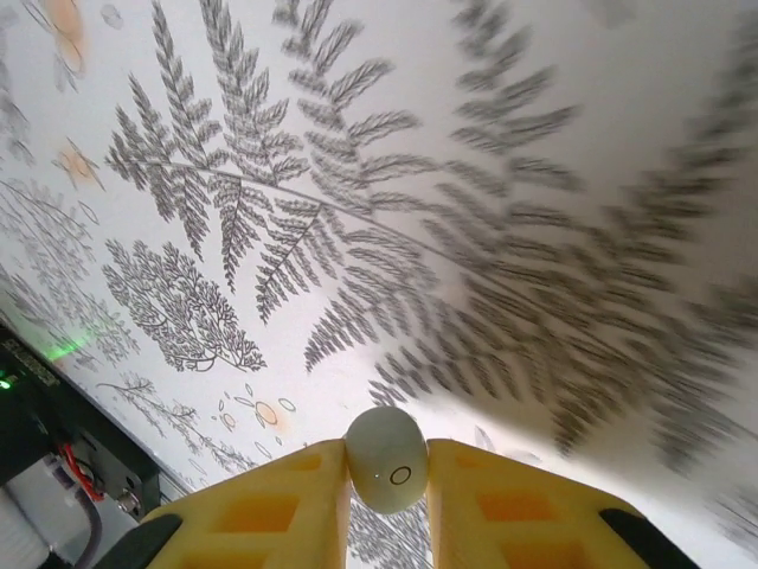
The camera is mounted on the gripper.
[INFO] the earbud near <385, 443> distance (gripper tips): 0.6 inches.
